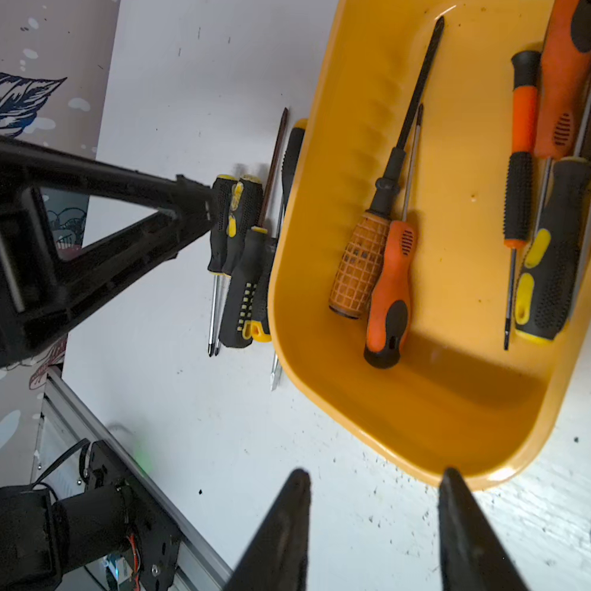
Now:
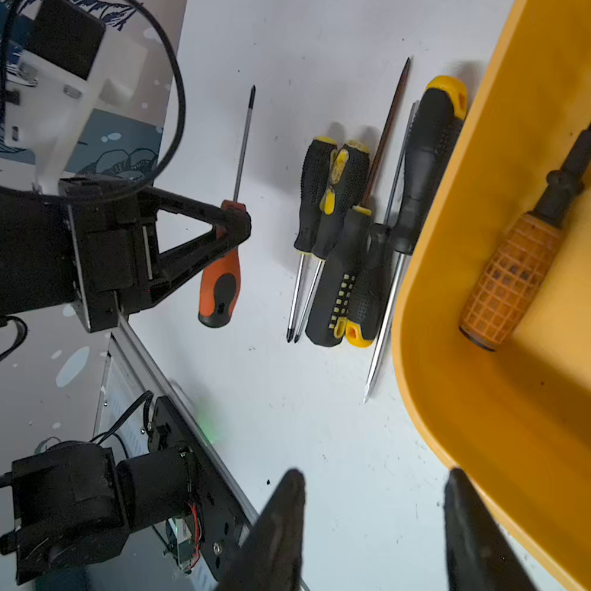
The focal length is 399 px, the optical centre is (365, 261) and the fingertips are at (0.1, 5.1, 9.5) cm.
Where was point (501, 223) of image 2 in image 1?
[351, 222]
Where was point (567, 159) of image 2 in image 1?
[386, 168]
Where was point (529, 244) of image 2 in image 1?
[366, 232]
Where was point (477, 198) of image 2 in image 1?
[327, 202]
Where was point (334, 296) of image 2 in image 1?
[240, 303]
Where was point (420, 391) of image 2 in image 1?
[299, 361]
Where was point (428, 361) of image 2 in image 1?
[304, 336]
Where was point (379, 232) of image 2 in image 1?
[271, 244]
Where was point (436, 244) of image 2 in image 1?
[294, 237]
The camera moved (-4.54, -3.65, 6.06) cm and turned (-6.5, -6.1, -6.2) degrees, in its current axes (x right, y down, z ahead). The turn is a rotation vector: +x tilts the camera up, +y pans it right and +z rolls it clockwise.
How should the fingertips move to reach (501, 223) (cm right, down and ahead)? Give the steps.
Match in image 1: (351, 222)
Lens distortion: small
With the camera's turn undone = (351, 222) rotated by (6.5, 6.1, 6.2) degrees = (401, 176)
Disparity in x = 401 - 501 = -100 px
Pixels from centre = 401 - 365 = 36 px
Depth = (focal length * move right - pixels from centre * move ahead) / disparity = (399 * (-4.54) - 36 * 6.06) / (-100) = (-1811.46 - 218.16) / (-100) = -2029.62 / (-100) = 20.3 cm
Right of the camera = (x - centre x) * depth / focal length = (501 - 365) * 20.3 / 399 = 6.9 cm
Down from the camera = (y - centre y) * depth / focal length = (223 - 261) * 20.3 / 399 = -1.9 cm
Offset = (right, down, depth) - fingertips = (6.9, -1.9, 20.3) - (0.1, 5.1, 9.5) = (6.8, -7.0, 10.8) cm
Is that point where the fingertips would close? no
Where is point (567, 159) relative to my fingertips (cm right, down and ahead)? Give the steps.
Match in image 1: (386, 168)
Lens distortion: small
With the camera's turn undone = (386, 168) rotated by (6.5, 6.1, 6.2) degrees = (443, 123)
Disparity in x = 443 - 567 = -124 px
Pixels from centre = 443 - 365 = 78 px
Depth = (focal length * move right - pixels from centre * move ahead) / disparity = (399 * (-4.54) - 78 * 6.06) / (-124) = (-1811.46 - 472.68) / (-124) = -2284.14 / (-124) = 18.4 cm
Right of the camera ~ 9.3 cm
Down from the camera ~ -4.4 cm
Offset = (right, down, depth) - fingertips = (9.3, -4.4, 18.4) - (0.1, 5.1, 9.5) = (9.2, -9.5, 8.9) cm
Is that point where the fingertips would close? no
